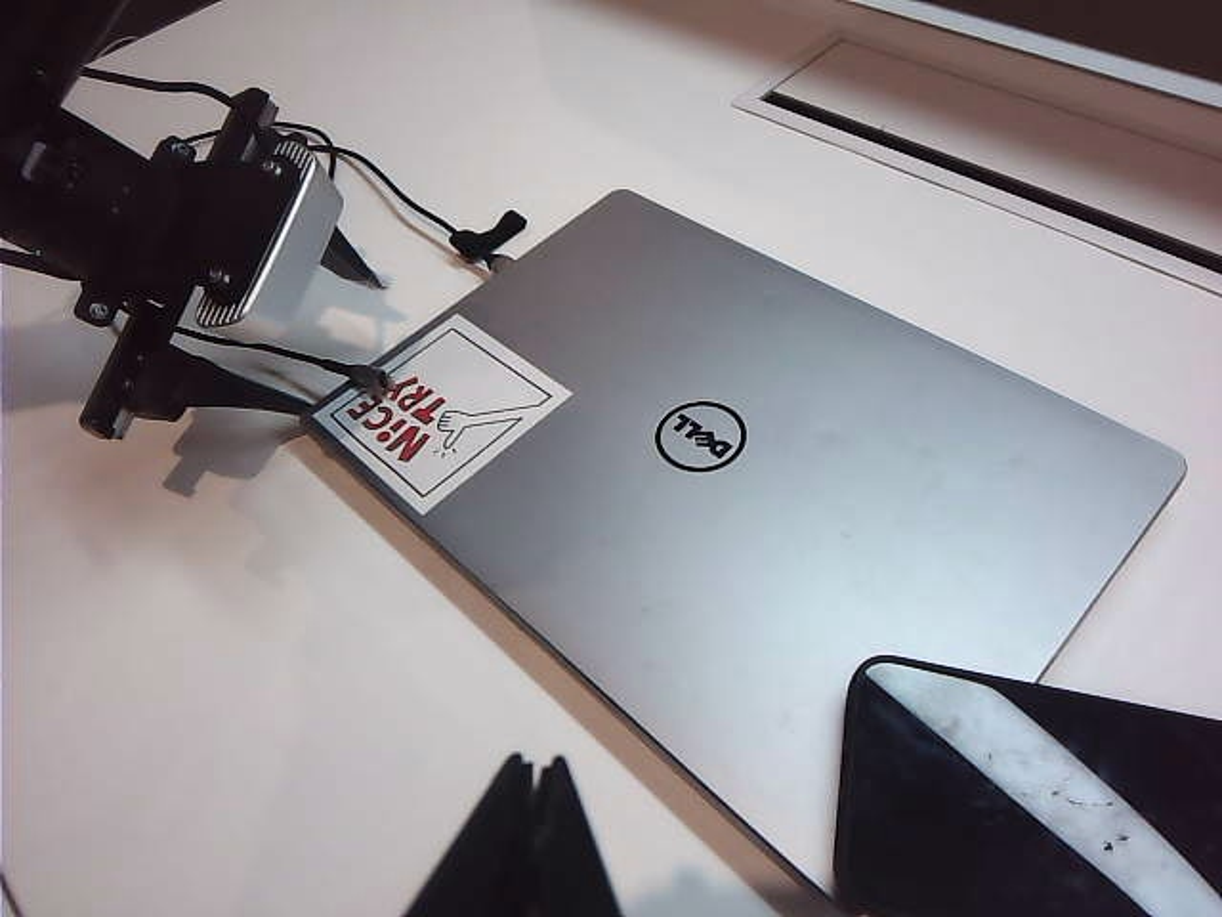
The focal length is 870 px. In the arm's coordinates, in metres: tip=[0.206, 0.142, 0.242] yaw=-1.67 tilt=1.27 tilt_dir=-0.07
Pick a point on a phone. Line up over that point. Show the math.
Phone: pixel (999, 797)
Where the gripper would land: below the image
Offset right in the image ≈ 0.113 m
Offset up in the image ≈ 0.067 m
Image right, in the arm's axes = (cos(yaw), sin(yaw)) = (cos(-1.67), sin(-1.67)) = (-0.099, -0.995)
Image up, in the arm's axes = (-sin(yaw), cos(yaw)) = (0.995, -0.099)
Move = offset right · image right + offset up · image up = 0.113 · (-0.099, -0.995) + 0.067 · (0.995, -0.099) = (0.055, -0.119) m
New position = tip + move = (0.206, 0.142) + (0.055, -0.119) = (0.261, 0.023) m
Length of the move = √(0.055² + (-0.119)²) = 0.131 m
Lined up before moving (within 0.02 m)? 0.131 ≥ 0.02, so no
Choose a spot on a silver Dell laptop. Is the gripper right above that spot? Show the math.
Silver Dell laptop: pixel (732, 486)
Where the gripper would land: below the image
Offset right in the image ≈ 0.038 m
Offset up in the image ≈ 0.197 m
Image right, in the arm's axes = (cos(yaw), sin(yaw)) = (cos(-1.67), sin(-1.67)) = (-0.099, -0.995)
Image up, in the arm's axes = (-sin(yaw), cos(yaw)) = (0.995, -0.099)
Move = offset right · image right + offset up · image up = 0.038 · (-0.099, -0.995) + 0.197 · (0.995, -0.099) = (0.192, -0.057) m
New position = tip + move = (0.206, 0.142) + (0.192, -0.057) = (0.398, 0.085) m
Length of the move = √(0.192² + (-0.057)²) = 0.200 m
Lined up (within 0.02 m)? 0.200 ≥ 0.02, so no
